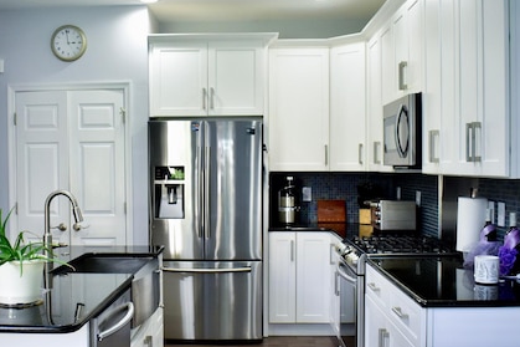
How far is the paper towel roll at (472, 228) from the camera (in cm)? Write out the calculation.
Opposite edges: (468, 197), (465, 253)
Physical size ≈ 28.5 cm
Size in the image = √((468 - 465)² + (253 - 197)²) = 56 px
Focal length ≈ 600 px
Distance = focal length × physical size / size in the image = 600 × 28.5 / 56 = 305.4 cm
